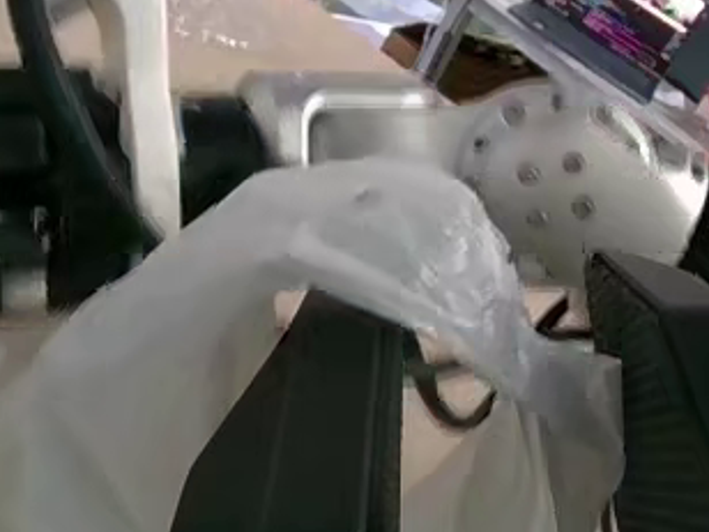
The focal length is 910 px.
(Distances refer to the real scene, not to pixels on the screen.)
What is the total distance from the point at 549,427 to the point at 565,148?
18.4 cm

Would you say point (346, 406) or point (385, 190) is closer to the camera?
point (346, 406)

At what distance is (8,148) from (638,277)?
0.470 ft

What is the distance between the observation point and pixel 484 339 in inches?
3.28

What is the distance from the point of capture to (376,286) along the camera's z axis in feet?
0.272

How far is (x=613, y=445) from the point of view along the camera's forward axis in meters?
0.080

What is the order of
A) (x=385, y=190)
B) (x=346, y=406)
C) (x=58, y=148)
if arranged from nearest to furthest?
(x=346, y=406) < (x=385, y=190) < (x=58, y=148)

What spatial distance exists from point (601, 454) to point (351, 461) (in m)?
0.026

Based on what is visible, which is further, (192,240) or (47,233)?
(47,233)

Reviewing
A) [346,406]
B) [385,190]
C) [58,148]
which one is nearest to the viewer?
[346,406]

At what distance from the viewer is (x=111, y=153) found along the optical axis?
0.612ft

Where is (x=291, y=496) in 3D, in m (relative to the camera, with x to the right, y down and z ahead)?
(-0.004, 0.016, 0.063)

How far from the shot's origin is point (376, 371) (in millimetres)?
73

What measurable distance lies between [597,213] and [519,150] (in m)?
0.028

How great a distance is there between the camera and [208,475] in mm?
66

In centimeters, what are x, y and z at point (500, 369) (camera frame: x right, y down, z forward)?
(1.3, 0.9, 8.2)

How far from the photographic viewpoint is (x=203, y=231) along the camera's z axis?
0.102 meters

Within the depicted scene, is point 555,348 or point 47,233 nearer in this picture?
point 555,348

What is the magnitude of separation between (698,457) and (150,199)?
0.142 m

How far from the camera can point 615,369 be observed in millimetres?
84

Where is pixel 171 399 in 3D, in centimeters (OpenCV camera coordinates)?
(-2.0, 1.5, 10.1)

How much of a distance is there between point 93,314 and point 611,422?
63mm

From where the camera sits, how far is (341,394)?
0.232ft
